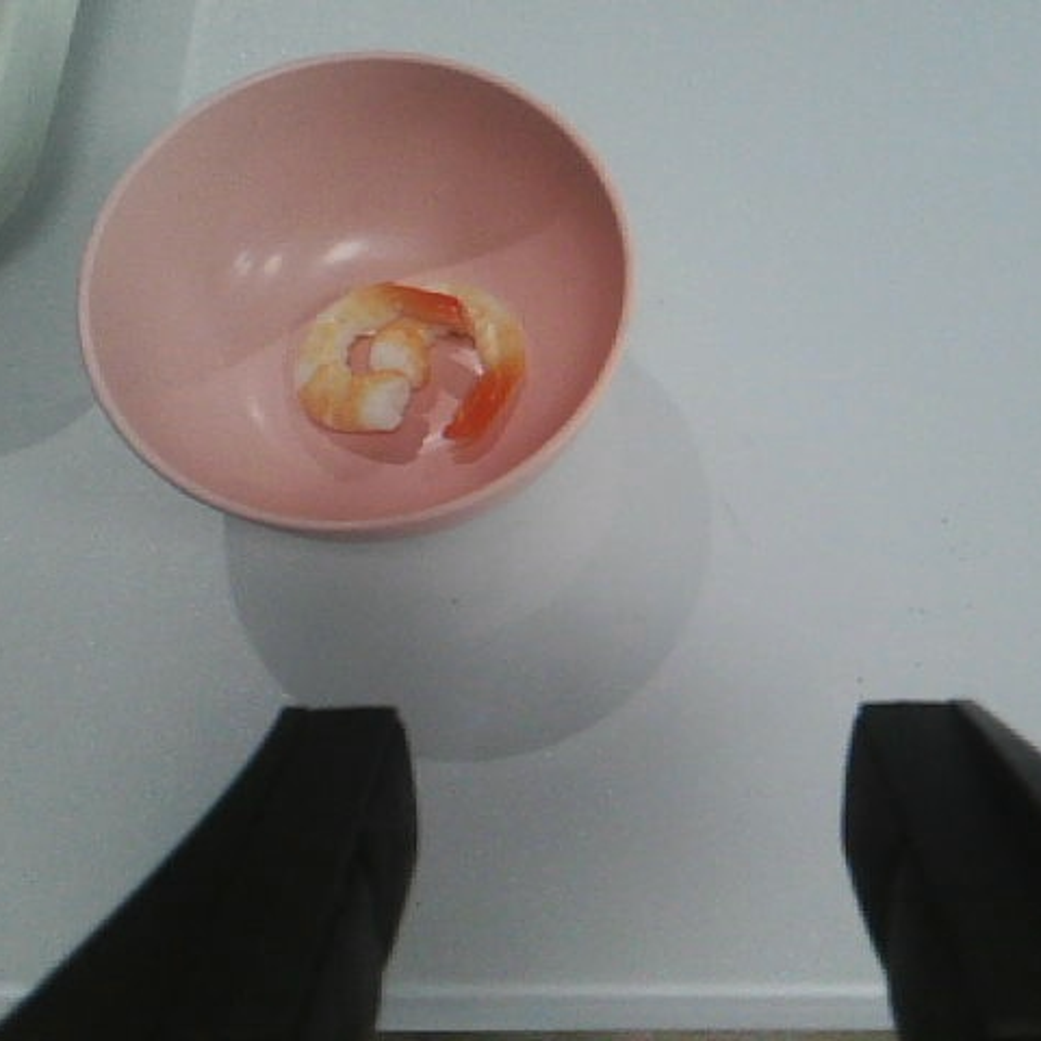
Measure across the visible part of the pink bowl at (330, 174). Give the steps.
Physical size: about 13.2 cm
Edge pixels: (81, 293), (627, 293)
Apparent size = 627 - 81 = 546 px
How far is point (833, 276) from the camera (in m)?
0.337
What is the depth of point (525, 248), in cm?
30.9
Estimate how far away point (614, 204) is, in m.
0.273
